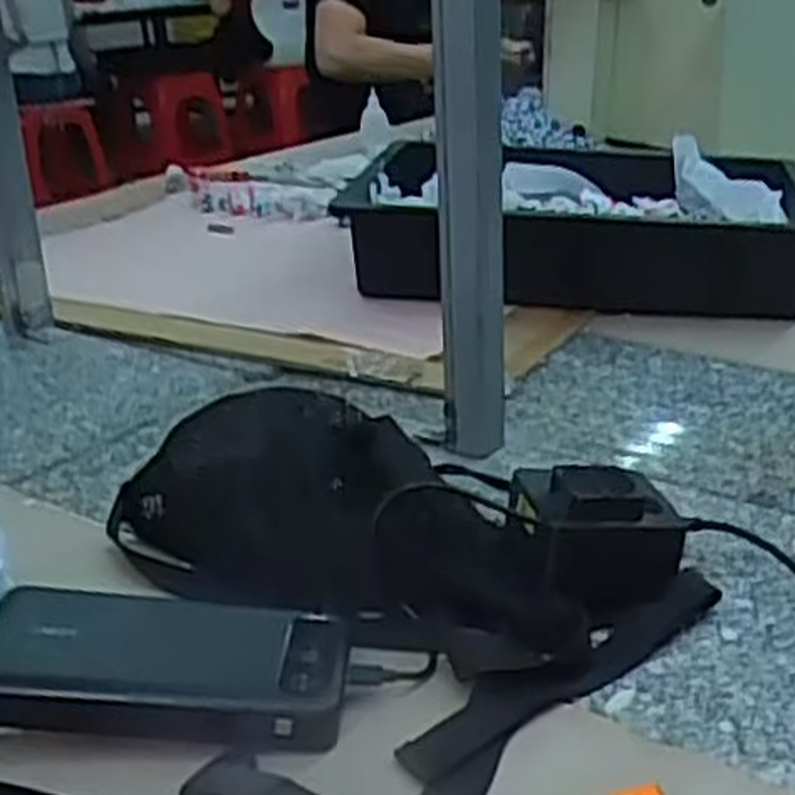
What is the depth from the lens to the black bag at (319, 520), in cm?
60.9
